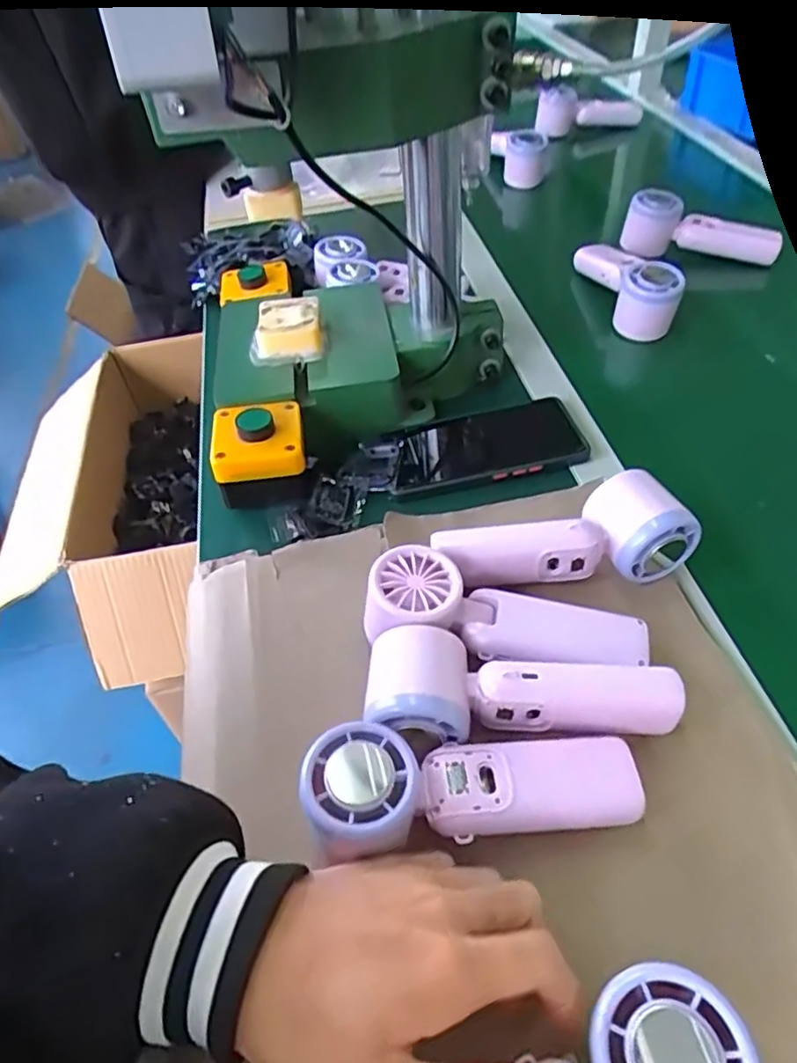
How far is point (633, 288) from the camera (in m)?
0.631
